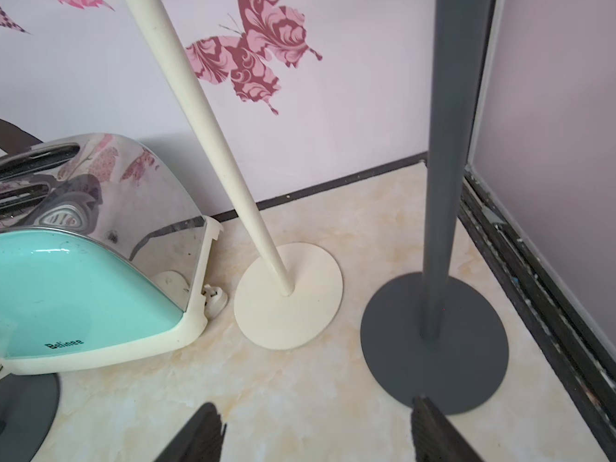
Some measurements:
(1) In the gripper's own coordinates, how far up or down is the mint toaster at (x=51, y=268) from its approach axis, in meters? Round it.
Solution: down by 0.05
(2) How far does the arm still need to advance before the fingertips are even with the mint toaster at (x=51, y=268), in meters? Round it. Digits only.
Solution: 0.16
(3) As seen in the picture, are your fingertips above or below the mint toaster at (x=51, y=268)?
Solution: below
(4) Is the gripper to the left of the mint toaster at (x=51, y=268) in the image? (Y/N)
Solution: N
